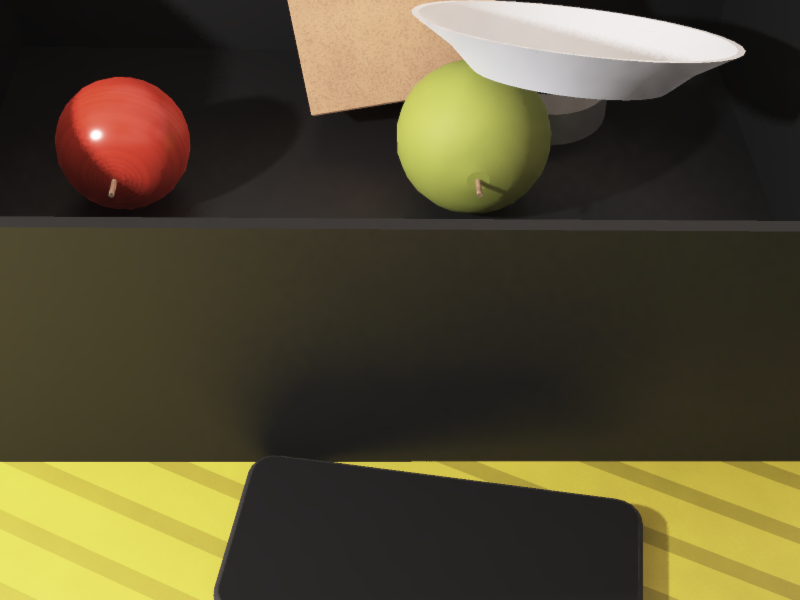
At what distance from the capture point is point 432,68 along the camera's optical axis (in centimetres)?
60.8

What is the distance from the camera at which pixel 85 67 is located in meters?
0.68

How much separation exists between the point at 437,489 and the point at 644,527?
8.0cm

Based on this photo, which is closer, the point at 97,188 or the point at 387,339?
the point at 387,339

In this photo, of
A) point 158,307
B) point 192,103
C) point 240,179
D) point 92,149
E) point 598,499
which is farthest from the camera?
point 192,103

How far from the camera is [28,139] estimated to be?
63.2 cm

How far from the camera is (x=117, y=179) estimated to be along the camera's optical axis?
1.834 feet

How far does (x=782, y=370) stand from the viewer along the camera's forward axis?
0.46 meters

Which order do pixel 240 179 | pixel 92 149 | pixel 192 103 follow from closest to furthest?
pixel 92 149, pixel 240 179, pixel 192 103

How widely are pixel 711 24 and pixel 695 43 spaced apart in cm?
14.6

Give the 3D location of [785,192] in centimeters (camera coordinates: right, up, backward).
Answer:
(18.2, 5.1, -58.5)

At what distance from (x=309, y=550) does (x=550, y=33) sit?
277 mm

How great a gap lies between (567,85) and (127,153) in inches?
7.80

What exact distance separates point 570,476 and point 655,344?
7.1 centimetres

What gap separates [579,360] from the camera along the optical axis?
1.481 ft

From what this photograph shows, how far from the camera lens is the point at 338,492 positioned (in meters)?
0.47

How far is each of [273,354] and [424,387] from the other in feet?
0.19

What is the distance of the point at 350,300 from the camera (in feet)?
1.41

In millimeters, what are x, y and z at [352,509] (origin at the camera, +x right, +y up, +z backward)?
(-18, -78, -462)

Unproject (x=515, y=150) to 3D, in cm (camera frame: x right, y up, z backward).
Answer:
(5.1, 6.7, -55.3)

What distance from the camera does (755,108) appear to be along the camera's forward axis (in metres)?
0.63

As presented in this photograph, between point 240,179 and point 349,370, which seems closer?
point 349,370

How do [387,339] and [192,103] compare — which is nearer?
[387,339]
